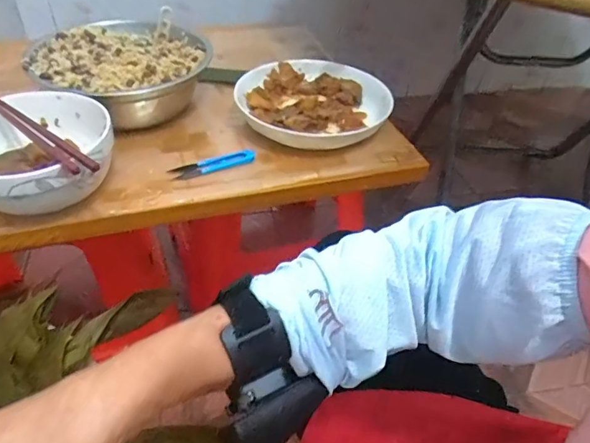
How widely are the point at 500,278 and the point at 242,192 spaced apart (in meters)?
0.32

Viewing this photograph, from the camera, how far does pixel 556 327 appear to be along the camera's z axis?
0.828 ft

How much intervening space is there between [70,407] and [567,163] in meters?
1.57

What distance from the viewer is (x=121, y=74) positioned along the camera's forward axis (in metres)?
0.54

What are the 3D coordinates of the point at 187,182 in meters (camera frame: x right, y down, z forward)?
(-0.122, -0.044, 0.523)

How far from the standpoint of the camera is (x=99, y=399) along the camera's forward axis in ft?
0.70

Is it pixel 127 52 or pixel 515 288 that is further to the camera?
pixel 127 52

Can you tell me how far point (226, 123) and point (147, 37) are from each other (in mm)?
199

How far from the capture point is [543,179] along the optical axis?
1500 millimetres

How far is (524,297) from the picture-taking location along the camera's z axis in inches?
10.06

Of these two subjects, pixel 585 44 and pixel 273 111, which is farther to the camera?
pixel 585 44

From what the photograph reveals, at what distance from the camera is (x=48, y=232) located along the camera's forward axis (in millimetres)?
458

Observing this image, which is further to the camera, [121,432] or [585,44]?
[585,44]

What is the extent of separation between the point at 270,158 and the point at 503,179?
1.12 metres

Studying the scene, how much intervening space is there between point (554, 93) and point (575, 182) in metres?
0.85

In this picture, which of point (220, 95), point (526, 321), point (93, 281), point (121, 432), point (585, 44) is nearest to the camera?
point (121, 432)

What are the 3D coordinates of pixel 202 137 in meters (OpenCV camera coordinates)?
(-0.119, -0.108, 0.595)

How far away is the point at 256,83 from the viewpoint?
66.7cm

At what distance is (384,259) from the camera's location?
0.29 meters

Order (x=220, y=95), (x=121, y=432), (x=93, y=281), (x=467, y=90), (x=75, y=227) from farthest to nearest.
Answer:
1. (x=467, y=90)
2. (x=93, y=281)
3. (x=220, y=95)
4. (x=75, y=227)
5. (x=121, y=432)

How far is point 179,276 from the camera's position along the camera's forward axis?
988 millimetres

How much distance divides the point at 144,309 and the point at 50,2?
1.36 m

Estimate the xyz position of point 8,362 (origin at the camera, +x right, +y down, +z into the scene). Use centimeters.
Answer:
(-32.5, 15.9, 51.1)
